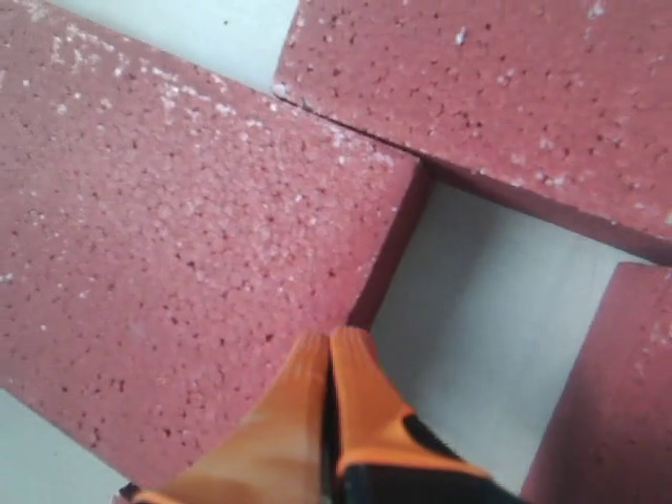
**how far is it pixel column 99, row 374 to pixel column 537, row 453
Measure in cm.**
~13.9 cm

**Less than 30 cm between the lens and pixel column 167, row 387? True or false?**
True

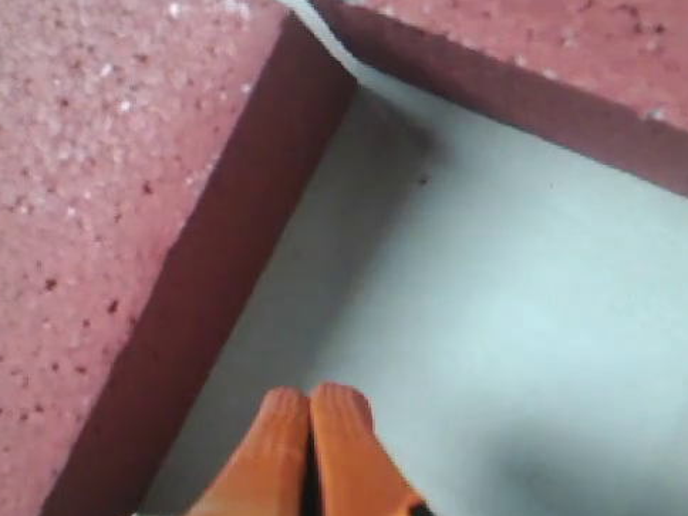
**how far is it pixel column 380, row 17 to pixel column 340, row 155
Measure in cm.**
~4.8 cm

**Less than 22 cm between the lens and pixel column 293, row 425? True or false?**
True

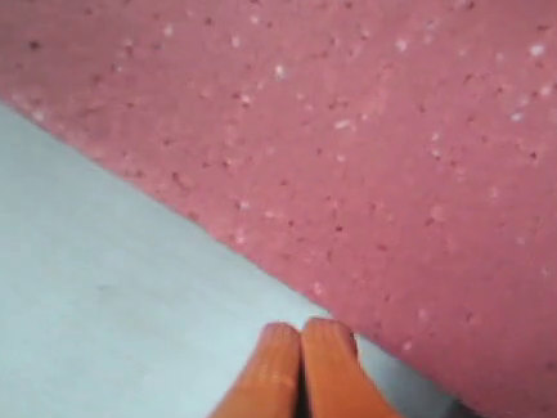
**how far is it pixel column 62, row 265 to pixel column 540, row 7
Measure in cm.**
~12.2 cm

**Less than 30 cm between the lens and pixel column 499, row 293? True or false?**
True

